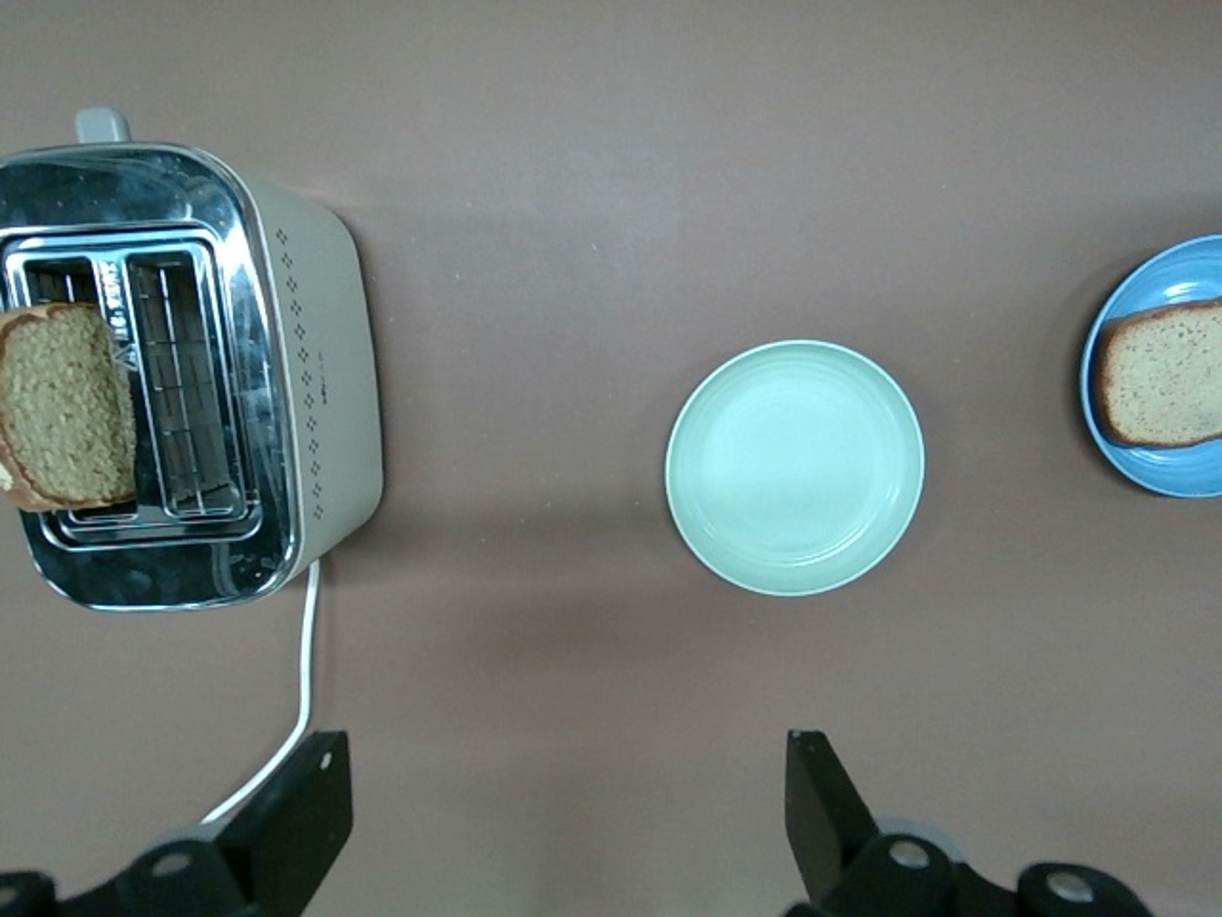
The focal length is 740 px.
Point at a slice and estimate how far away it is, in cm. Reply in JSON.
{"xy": [67, 402], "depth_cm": 38.0}
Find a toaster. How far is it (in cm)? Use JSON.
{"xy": [327, 383], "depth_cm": 45.7}
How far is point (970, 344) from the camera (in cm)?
57.2
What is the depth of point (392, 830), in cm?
63.4
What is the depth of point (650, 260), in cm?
56.0
